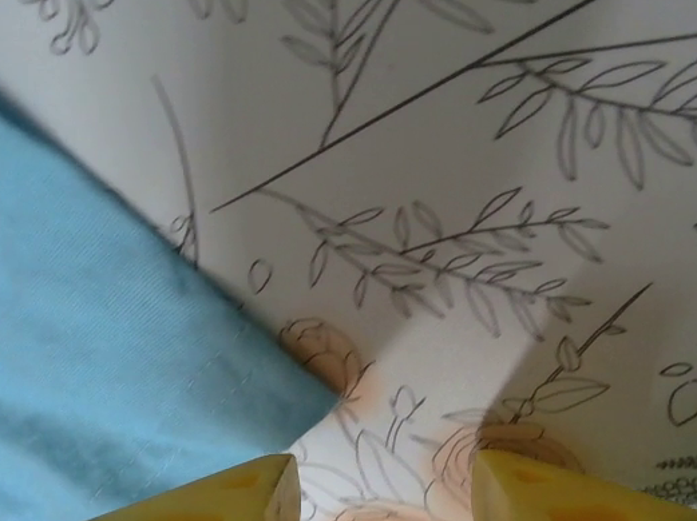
(1) What is the depth value of the flowered tablecloth at x=550, y=131?
Solution: about 0.064 m
(2) Can you tell how far the spot at x=624, y=425 is from the camera?
Solution: about 0.079 m
(3) Distance from camera to the spot at x=39, y=143 minus distance to the spot at x=324, y=112: what is it?
Solution: about 0.023 m
